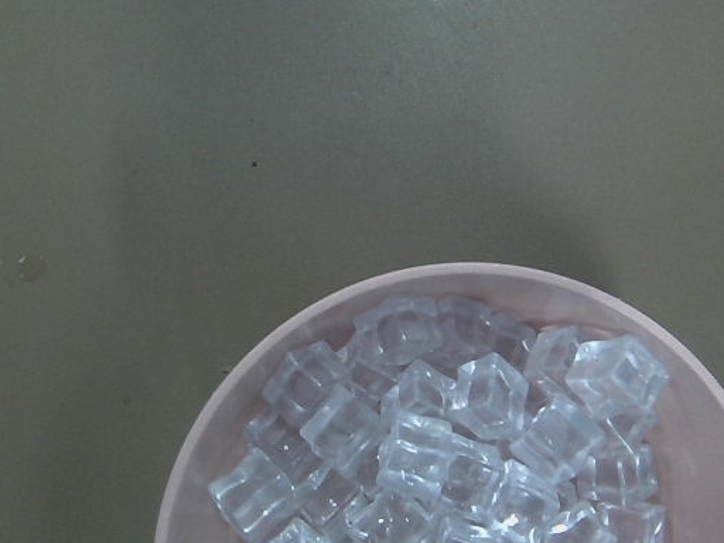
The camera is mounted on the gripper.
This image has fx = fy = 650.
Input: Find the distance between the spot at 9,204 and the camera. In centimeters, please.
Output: 30.2 centimeters.
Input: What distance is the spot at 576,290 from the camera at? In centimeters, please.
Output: 20.6 centimeters.
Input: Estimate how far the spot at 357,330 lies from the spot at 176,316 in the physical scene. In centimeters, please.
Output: 10.2 centimeters.
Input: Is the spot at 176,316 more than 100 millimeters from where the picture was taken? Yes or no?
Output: Yes.
